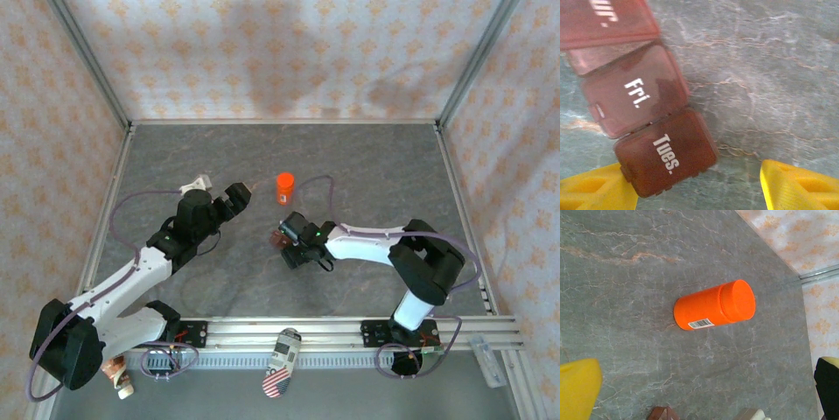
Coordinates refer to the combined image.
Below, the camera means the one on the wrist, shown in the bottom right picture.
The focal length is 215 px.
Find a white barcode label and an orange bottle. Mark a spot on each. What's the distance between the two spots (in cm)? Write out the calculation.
White barcode label: at (700, 324), depth ~ 29.2 cm
Orange bottle: at (713, 306), depth ~ 26.5 cm
Gap in the image plane ~ 3.1 cm
Depth gap = 29.2 - 26.5 = 2.7 cm
Distance = sqrt(gap in the image plane**2 + depth gap**2) = sqrt(3.1**2 + 2.7**2) = 4.1 cm
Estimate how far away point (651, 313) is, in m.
0.289
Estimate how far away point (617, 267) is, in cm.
27.0
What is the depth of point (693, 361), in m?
0.321
